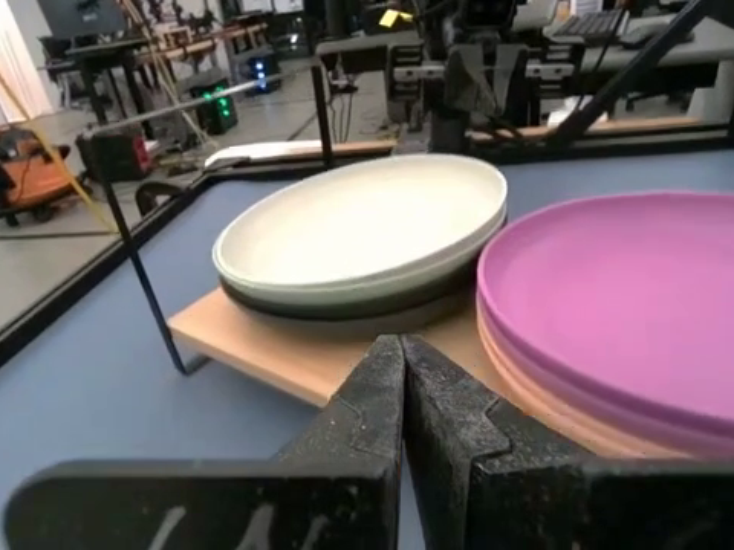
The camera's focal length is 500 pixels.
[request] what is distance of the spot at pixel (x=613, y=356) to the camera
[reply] I'd estimate 22.1 cm.
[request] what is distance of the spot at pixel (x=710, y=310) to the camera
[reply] I'd estimate 23.9 cm.
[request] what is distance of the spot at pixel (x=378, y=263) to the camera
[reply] I'd estimate 33.5 cm.
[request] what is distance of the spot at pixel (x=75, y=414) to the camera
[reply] I'd estimate 34.2 cm.
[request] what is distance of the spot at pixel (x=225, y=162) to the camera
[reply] I'd estimate 78.8 cm.
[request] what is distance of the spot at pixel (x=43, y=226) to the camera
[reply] I'd estimate 331.1 cm.
